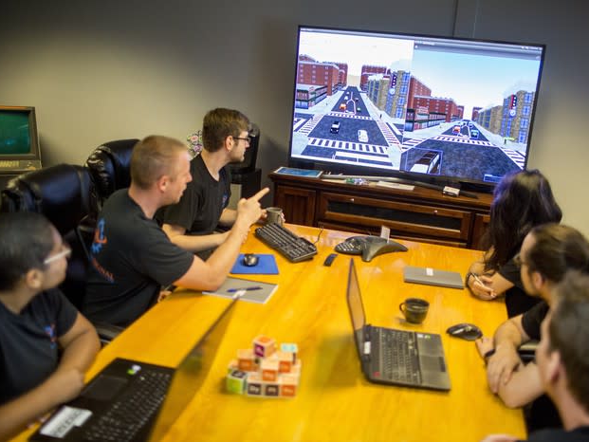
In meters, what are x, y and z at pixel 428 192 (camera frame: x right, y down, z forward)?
(0.95, -0.20, 3.85)

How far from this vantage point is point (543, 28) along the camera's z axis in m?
3.79

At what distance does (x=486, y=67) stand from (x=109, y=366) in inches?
128

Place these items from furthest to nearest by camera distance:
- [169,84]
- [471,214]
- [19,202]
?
[169,84], [471,214], [19,202]

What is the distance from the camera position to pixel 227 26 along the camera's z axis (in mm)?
4274

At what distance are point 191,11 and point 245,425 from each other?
3760 mm

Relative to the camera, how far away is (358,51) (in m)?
3.88

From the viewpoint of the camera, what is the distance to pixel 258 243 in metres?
2.55

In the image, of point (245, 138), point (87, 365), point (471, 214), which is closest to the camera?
point (87, 365)

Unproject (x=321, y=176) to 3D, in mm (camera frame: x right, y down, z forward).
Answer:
(193, -320, 3967)

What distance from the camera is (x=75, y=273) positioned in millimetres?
2071

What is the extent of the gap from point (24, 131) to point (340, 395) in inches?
155

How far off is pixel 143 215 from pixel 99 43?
3171mm

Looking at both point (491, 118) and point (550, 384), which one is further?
point (491, 118)

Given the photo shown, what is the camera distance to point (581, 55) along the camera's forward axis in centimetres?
378

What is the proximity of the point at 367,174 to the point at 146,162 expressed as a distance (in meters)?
2.46

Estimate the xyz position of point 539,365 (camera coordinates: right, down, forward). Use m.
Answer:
(0.50, 0.30, 1.12)

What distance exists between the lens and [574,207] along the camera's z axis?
4026 mm

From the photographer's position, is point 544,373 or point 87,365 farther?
point 87,365

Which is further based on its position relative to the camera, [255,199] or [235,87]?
[235,87]

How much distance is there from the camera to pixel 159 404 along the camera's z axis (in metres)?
1.30

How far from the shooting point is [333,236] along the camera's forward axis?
272 centimetres

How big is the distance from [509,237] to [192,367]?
60.5 inches
